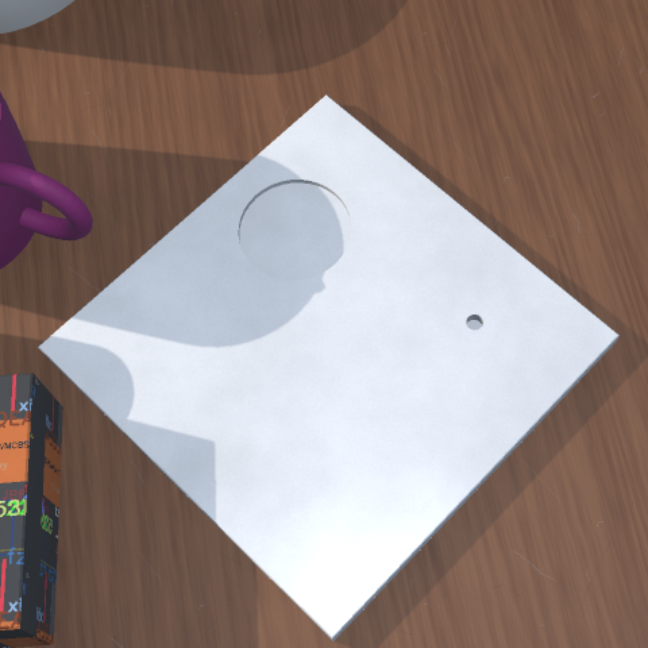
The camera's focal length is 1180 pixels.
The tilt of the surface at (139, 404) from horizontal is 0 deg.
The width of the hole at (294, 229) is 2.1 inches.
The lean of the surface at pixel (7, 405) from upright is 90 deg.
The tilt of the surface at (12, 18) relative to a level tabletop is 81 deg.
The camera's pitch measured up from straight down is 23 deg.
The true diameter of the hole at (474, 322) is 0.3 inches.
